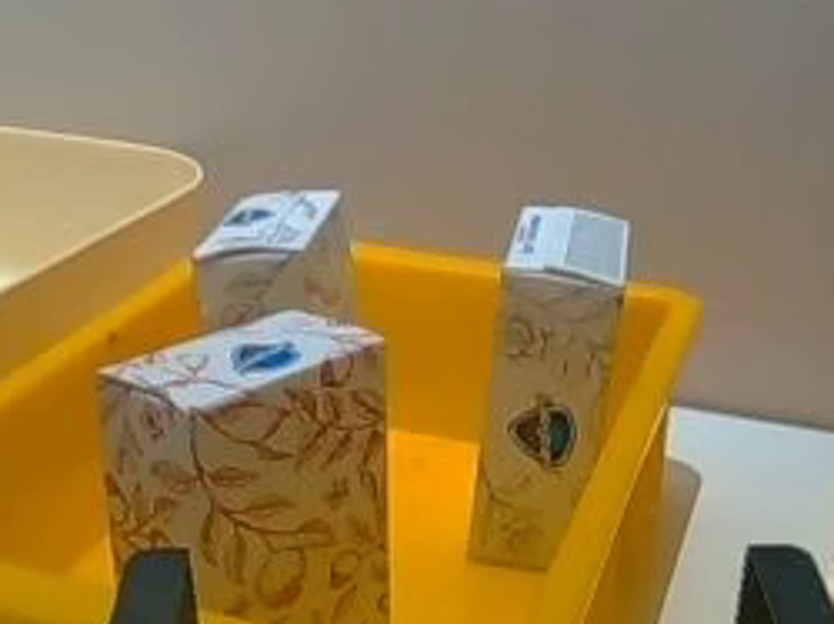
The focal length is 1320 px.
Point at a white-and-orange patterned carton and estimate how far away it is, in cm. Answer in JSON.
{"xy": [245, 428], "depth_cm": 29.6}
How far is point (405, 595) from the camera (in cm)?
40.0
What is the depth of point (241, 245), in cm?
38.4
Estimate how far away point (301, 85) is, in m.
0.549
